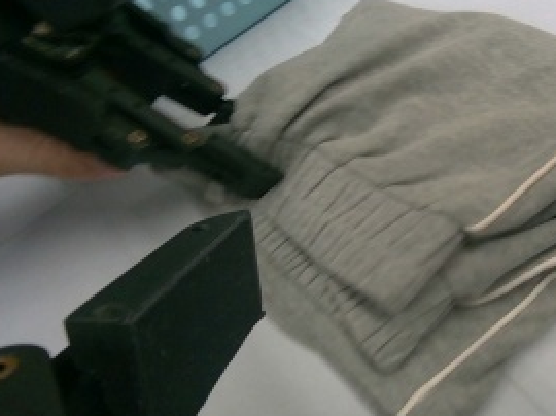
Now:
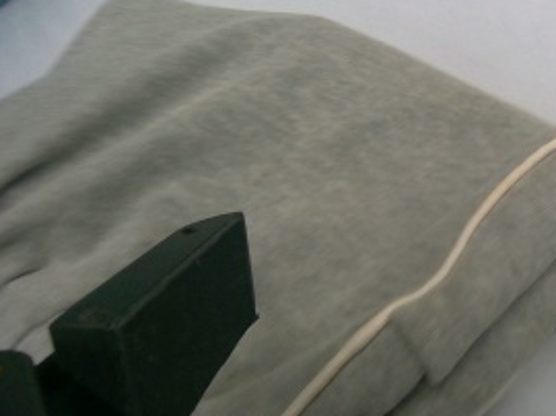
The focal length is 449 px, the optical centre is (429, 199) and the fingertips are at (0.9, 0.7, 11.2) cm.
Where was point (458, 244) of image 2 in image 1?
out of view
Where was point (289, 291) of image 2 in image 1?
[495, 157]
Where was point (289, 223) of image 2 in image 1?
[495, 119]
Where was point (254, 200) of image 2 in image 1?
[466, 111]
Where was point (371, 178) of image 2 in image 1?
[546, 98]
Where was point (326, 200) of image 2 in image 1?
[517, 109]
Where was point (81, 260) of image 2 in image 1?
[360, 135]
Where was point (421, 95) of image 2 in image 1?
out of view
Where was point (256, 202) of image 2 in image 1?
[467, 112]
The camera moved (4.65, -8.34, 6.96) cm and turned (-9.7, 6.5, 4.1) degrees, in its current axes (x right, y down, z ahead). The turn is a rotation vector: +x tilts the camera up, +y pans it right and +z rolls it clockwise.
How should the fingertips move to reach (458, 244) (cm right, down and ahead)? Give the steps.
Same point in image 1: out of view, so can't triangulate
Depth by eye ≈ 11.1 cm
Right of the camera = (x - centre x) × depth / focal length = (458 - 429) × 11.1 / 449 = 0.7 cm
Down from the camera = (y - centre y) × depth / focal length = (244 - 199) × 11.1 / 449 = 1.1 cm
Offset = (right, down, depth) - fingertips = (0.7, 1.1, 11.1) - (0.9, 0.7, 11.2) = (-0.2, 0.4, -0.1) cm
Between the fingers? yes
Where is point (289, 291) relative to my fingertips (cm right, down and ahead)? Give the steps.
Same point in image 1: (495, 157)
Lens distortion: small
Without the rotation = (495, 157) rotated by (9.7, -6.5, -4.1) degrees = (439, 76)
Shift in y = 76 - 291 = -215 px
Pixels from centre = 76 - 199 = -123 px
Depth = (focal length × move down - pixels from centre × move ahead) / shift = (449 × (-8.34) - (-123) × 6.96) / (-215) = (-3744.66 - (-856.08)) / (-215) = -2888.58 / (-215) = 13.4 cm
Right of the camera = (x - centre x) × depth / focal length = (289 - 429) × 13.4 / 449 = -4.2 cm
Down from the camera = (y - centre y) × depth / focal length = (291 - 199) × 13.4 / 449 = 2.7 cm
Offset = (right, down, depth) - fingertips = (-4.2, 2.7, 13.4) - (0.9, 0.7, 11.2) = (-5.1, 2.0, 2.2) cm
Between the fingers? no
